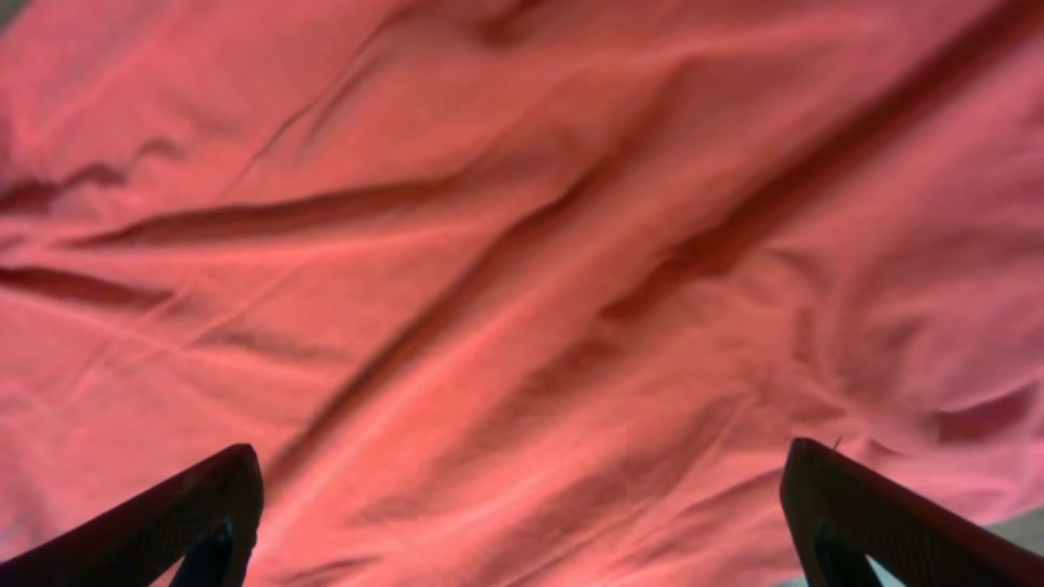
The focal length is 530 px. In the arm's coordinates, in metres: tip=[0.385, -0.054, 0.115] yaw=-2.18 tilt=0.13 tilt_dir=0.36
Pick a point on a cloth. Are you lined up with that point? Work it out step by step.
Cloth: pixel (509, 253)
Spot straight below the gripper: (552, 268)
Offset right in the picture ≈ -0.017 m
Offset up in the picture ≈ 0.005 m
Picture right, in the arm's axes = (cos(yaw), sin(yaw)) = (cos(-2.18), sin(-2.18)) = (-0.572, -0.820)
Picture up, in the arm's axes = (-sin(yaw), cos(yaw)) = (0.820, -0.572)
Move = offset right × picture right + offset up × picture up = -0.017 × (-0.572, -0.820) + 0.005 × (0.820, -0.572) = (0.014, 0.011) m
Goal = tip + move = (0.385, -0.054) + (0.014, 0.011) = (0.399, -0.043) m
Distance to move = √(0.014² + 0.011²) = 0.018 m
Lined up (within 0.02 m)? 0.018 < 0.02, so yes
